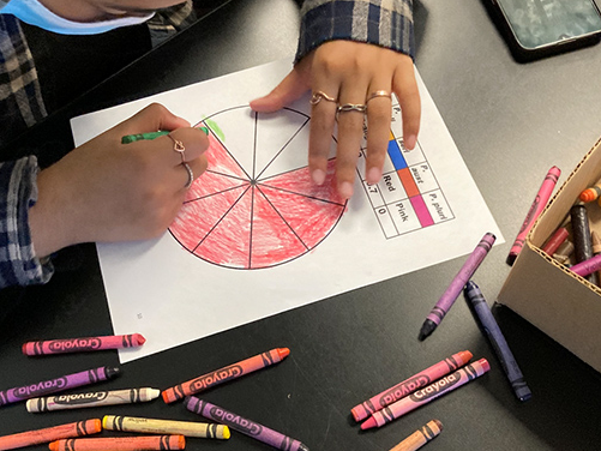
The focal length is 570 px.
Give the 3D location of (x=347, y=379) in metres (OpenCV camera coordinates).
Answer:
(0.05, 0.15, 0.57)

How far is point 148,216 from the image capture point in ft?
2.04

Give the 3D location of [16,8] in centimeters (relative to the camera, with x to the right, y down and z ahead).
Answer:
(-26, -20, 53)

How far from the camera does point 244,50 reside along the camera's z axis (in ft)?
2.48

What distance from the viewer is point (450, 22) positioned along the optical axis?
30.6 inches

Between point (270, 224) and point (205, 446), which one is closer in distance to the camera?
point (205, 446)

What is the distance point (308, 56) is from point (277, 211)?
0.66 feet

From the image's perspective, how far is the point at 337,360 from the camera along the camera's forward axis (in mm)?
579

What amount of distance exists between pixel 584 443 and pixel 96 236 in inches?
21.0

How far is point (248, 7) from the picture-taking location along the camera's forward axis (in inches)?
30.7

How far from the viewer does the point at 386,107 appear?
68cm

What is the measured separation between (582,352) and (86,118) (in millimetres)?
610

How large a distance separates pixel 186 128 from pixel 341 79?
0.19m

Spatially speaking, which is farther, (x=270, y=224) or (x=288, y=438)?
(x=270, y=224)

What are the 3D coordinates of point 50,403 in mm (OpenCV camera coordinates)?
(-246, 175, 556)

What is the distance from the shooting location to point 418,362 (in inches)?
22.8

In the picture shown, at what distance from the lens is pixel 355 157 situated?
663 mm

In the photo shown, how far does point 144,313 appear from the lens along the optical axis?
0.60 meters

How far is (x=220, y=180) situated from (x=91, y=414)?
289 millimetres

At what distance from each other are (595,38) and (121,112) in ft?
2.01
